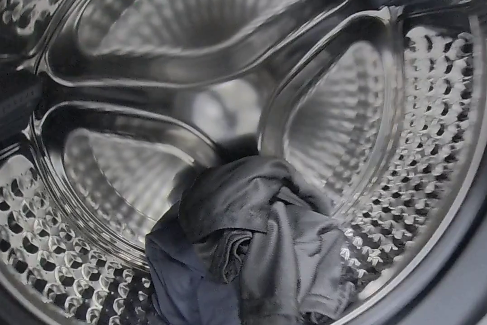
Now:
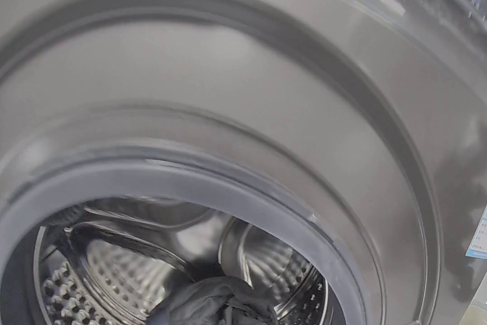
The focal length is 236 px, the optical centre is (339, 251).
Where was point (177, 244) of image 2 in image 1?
[200, 116]
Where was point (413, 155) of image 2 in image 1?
out of view
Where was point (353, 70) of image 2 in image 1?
out of view
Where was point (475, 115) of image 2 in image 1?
out of view
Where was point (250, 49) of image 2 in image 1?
out of view
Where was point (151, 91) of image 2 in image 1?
out of view
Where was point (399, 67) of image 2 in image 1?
out of view
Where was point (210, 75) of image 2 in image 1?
out of view
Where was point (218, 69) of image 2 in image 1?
out of view
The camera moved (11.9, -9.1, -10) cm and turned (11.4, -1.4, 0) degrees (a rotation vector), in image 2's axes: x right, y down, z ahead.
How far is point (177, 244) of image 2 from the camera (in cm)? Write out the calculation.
Match in image 1: (200, 116)
Lens distortion: too large to triangulate
Depth by eye ≈ 34.9 cm
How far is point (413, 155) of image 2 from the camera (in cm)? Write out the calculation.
Match in image 1: out of view, so can't triangulate
Depth by eye ≈ 13.3 cm
